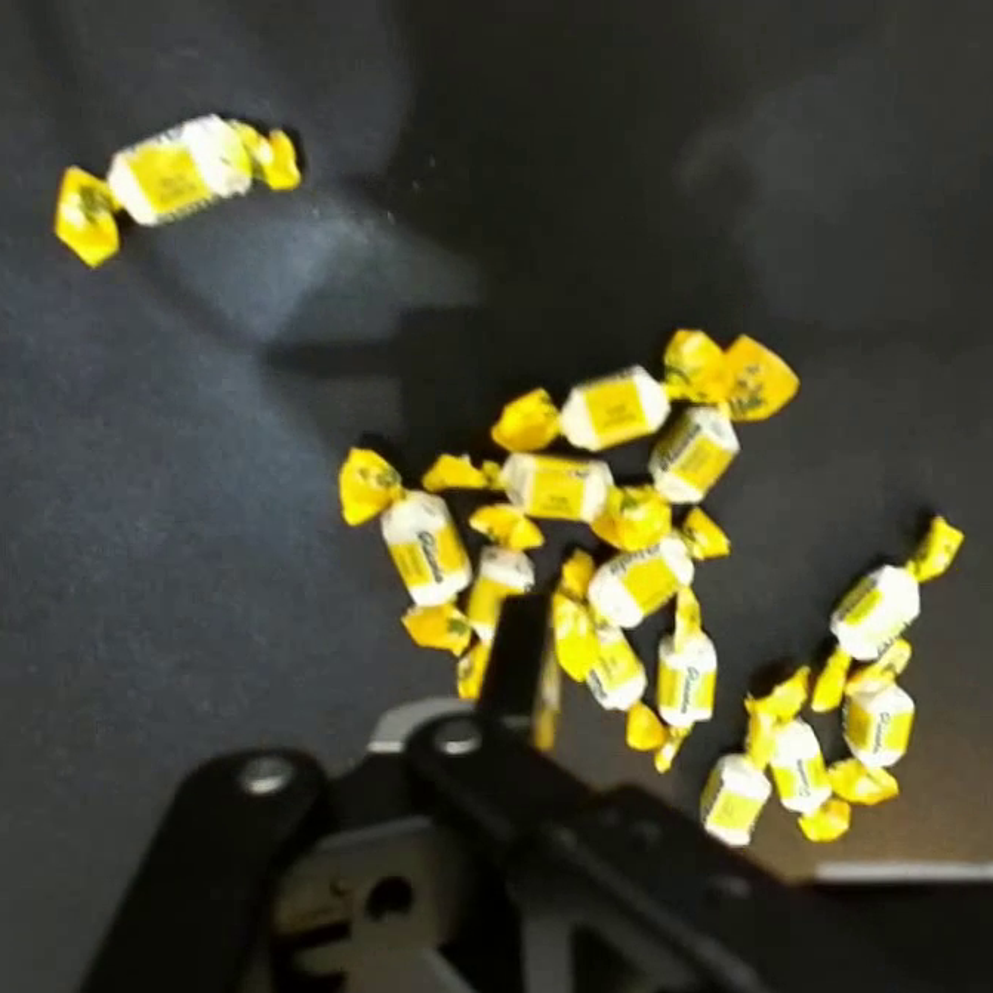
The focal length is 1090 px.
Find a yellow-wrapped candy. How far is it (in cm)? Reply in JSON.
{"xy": [875, 611], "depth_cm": 28.8}
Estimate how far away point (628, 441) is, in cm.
27.3
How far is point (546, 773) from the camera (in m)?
0.110
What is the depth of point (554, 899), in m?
0.092
